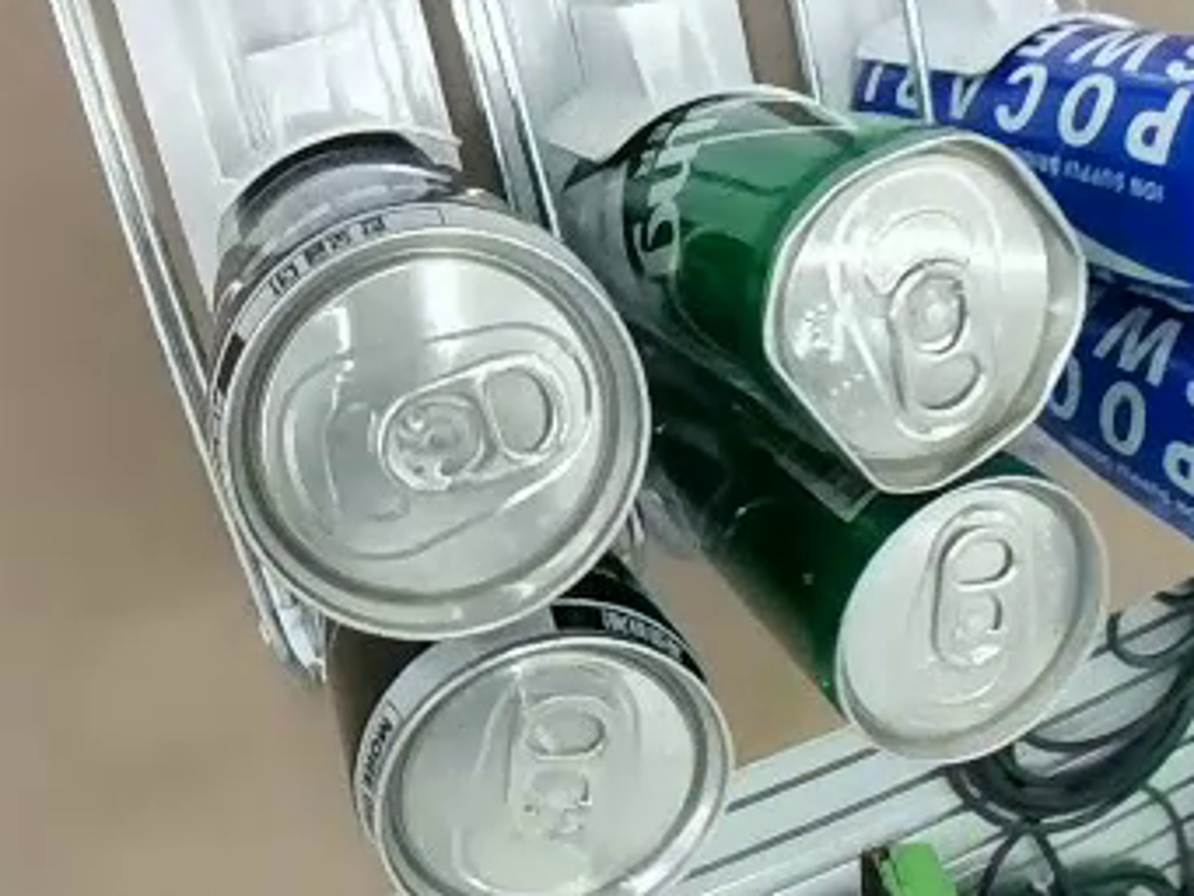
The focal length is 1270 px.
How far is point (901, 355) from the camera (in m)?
0.17
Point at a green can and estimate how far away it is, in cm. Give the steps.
Pixel: (873, 271)
Edges: (744, 387), (914, 126)
Apparent size = √((914 − 744)² + (387 − 126)²) = 311 px
Actual size ≈ 4.4 cm
Depth = focal length × actual size / apparent size = 1270 × 4.4 / 311 = 18.0 cm
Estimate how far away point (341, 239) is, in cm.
14.7
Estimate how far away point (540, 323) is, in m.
0.15
